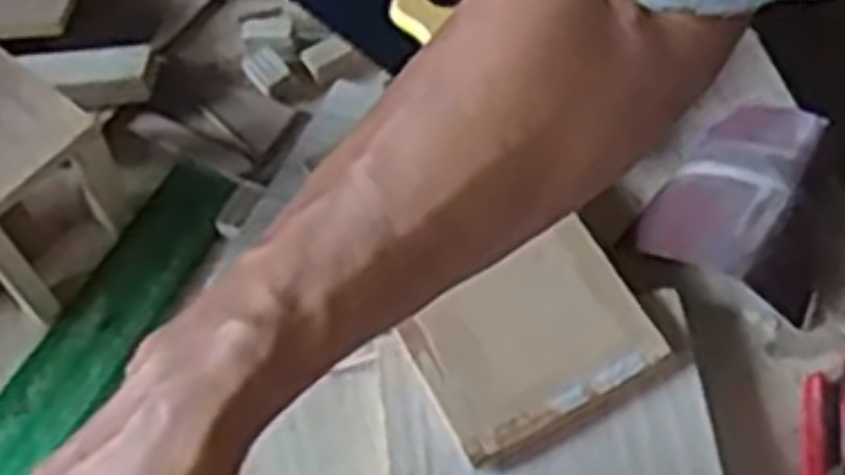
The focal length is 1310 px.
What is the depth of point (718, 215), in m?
0.639
